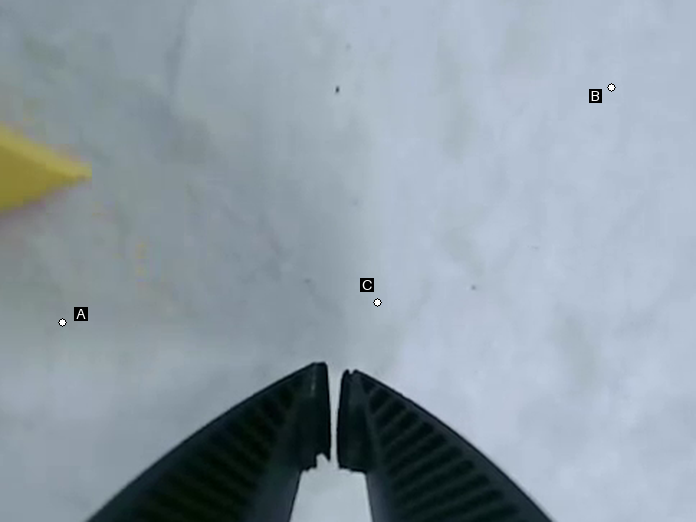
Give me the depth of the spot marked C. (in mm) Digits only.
131
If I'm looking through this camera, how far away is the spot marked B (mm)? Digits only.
122
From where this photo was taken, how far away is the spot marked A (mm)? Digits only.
130
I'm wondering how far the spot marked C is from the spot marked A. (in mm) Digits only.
63
